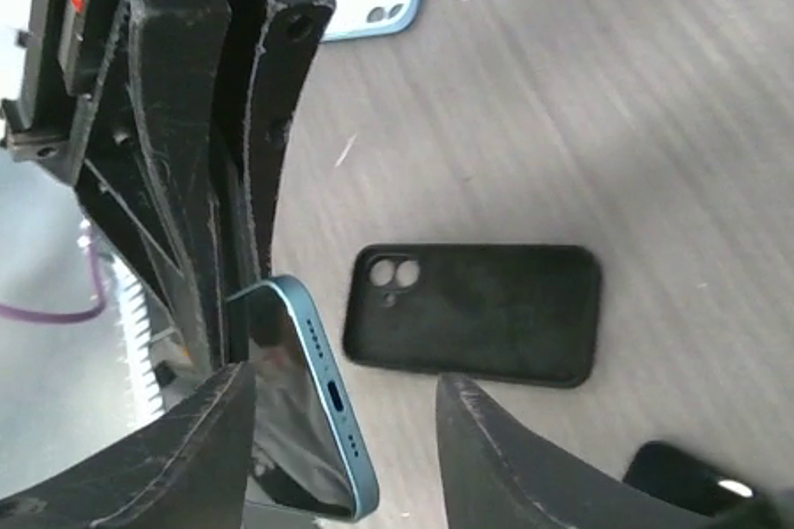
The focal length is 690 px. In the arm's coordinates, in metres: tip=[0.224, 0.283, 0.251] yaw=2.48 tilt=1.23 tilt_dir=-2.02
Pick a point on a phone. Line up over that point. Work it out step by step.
Phone: at (309, 408)
Going straight down, the gripper lands at: (590, 458)
Offset right in the image ≈ -0.028 m
Offset up in the image ≈ 0.001 m
Image right, in the arm's axes = (cos(yaw), sin(yaw)) = (cos(2.48), sin(2.48)) = (-0.789, 0.614)
Image up, in the arm's axes = (-sin(yaw), cos(yaw)) = (-0.614, -0.789)
Move = offset right * image right + offset up * image up = -0.028 * (-0.789, 0.614) + 0.001 * (-0.614, -0.789) = (0.021, -0.018) m
Target = tip + move = (0.224, 0.283) + (0.021, -0.018) = (0.245, 0.265) m
Length of the move = sqrt(0.021^2 + (-0.018)^2) = 0.028 m
Lined up already (within 0.02 m)? 0.028 >= 0.02, so no
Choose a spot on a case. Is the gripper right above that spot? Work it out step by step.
Case: at (477, 316)
Going straight down, the gripper lands at: (590, 458)
Offset right in the image ≈ -0.053 m
Offset up in the image ≈ 0.080 m
Image right, in the arm's axes = (cos(yaw), sin(yaw)) = (cos(2.48), sin(2.48)) = (-0.789, 0.614)
Image up, in the arm's axes = (-sin(yaw), cos(yaw)) = (-0.614, -0.789)
Move = offset right * image right + offset up * image up = -0.053 * (-0.789, 0.614) + 0.080 * (-0.614, -0.789) = (-0.007, -0.096) m
Target = tip + move = (0.224, 0.283) + (-0.007, -0.096) = (0.217, 0.187) m
Length of the move = sqrt((-0.007)^2 + (-0.096)^2) = 0.096 m
Lined up (within 0.02 m)? 0.096 >= 0.02, so no
